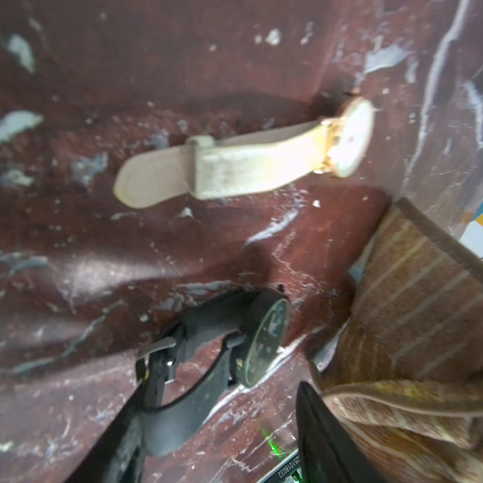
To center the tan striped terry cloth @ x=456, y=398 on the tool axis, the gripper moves 109 mm to the right and 31 mm down.
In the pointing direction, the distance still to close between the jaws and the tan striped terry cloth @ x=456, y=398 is 19 mm.
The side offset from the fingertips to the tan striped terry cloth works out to 109 mm to the right.
